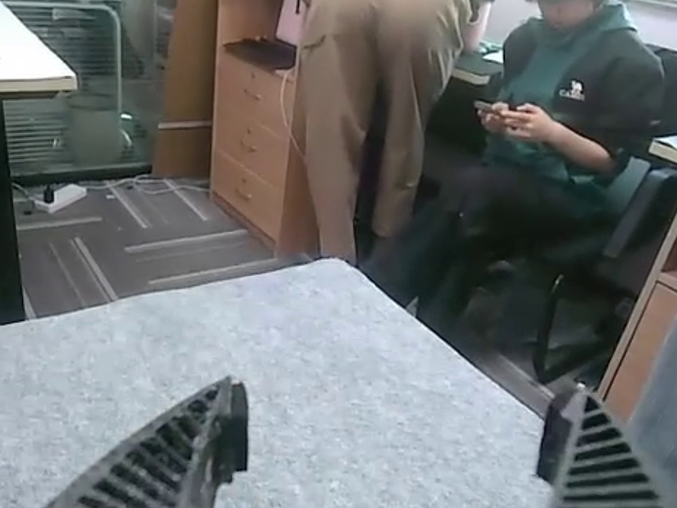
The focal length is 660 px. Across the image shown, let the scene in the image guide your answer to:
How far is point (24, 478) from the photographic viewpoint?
441 millimetres

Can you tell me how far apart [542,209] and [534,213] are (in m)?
0.017

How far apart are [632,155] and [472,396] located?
1.002m

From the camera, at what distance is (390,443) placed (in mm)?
531

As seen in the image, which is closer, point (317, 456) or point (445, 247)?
point (317, 456)

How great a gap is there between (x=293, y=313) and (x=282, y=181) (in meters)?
1.353

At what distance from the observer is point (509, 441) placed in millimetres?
557

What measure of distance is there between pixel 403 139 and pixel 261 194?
2.099 ft

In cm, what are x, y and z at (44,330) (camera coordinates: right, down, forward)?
(-26.2, 6.8, 57.5)

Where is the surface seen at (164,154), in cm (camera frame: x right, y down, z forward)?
(-65.0, -37.3, 245.6)

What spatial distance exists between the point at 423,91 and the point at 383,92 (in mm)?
92

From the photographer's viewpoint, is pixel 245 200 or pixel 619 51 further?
pixel 245 200

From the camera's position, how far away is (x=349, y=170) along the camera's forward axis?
164.9cm

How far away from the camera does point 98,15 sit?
7.376 ft

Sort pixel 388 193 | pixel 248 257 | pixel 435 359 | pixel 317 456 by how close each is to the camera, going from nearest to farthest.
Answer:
pixel 317 456 → pixel 435 359 → pixel 388 193 → pixel 248 257

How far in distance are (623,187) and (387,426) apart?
112.5cm

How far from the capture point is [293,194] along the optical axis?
6.581 feet

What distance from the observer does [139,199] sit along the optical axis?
230.5 centimetres

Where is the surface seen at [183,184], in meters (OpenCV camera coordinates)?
(-0.578, -0.258, 2.449)

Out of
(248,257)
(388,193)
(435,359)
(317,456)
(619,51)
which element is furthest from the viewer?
(248,257)

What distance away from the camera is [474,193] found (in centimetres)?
151.5

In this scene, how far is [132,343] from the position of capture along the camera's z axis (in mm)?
579

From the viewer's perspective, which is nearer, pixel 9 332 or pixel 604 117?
pixel 9 332
